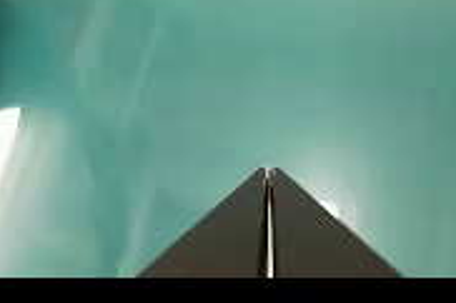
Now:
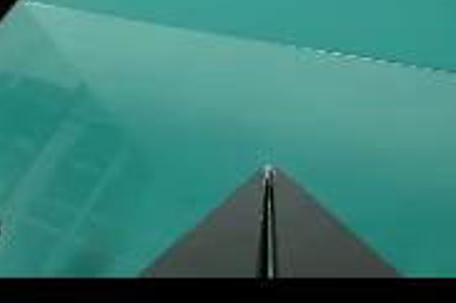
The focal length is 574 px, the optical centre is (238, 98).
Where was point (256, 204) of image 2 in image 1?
on the gripper
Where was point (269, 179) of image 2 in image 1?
on the gripper
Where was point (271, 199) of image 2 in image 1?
on the gripper
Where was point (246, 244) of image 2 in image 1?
on the gripper
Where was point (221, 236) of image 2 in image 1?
on the gripper
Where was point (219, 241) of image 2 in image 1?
on the gripper
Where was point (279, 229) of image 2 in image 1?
on the gripper
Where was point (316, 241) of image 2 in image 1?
on the gripper
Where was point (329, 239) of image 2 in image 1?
on the gripper
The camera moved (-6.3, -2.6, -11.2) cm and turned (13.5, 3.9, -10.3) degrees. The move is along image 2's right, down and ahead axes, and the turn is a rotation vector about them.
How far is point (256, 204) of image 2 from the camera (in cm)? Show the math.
In image 1: it moves with the camera, so can't triangulate
Depth by eye ≈ 13.9 cm
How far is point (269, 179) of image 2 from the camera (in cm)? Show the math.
In image 1: it moves with the camera, so can't triangulate
Depth by eye ≈ 16.1 cm
